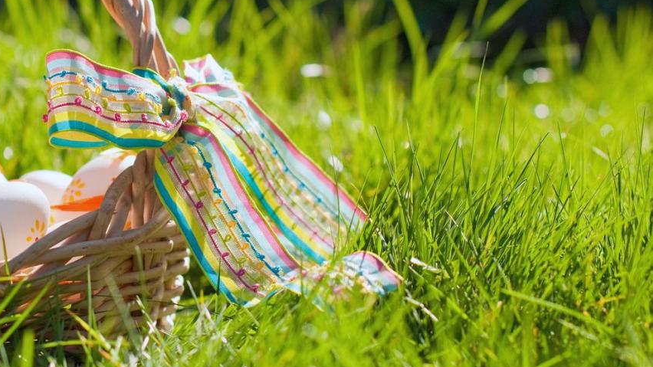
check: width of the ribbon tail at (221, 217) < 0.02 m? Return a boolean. false
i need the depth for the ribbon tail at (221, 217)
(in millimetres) 676 mm
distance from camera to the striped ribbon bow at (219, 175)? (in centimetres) 67.7 cm
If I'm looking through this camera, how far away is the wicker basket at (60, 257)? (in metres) 0.631 m
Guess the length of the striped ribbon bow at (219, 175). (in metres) 0.199 m
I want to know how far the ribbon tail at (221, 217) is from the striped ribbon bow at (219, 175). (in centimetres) 2.0 cm
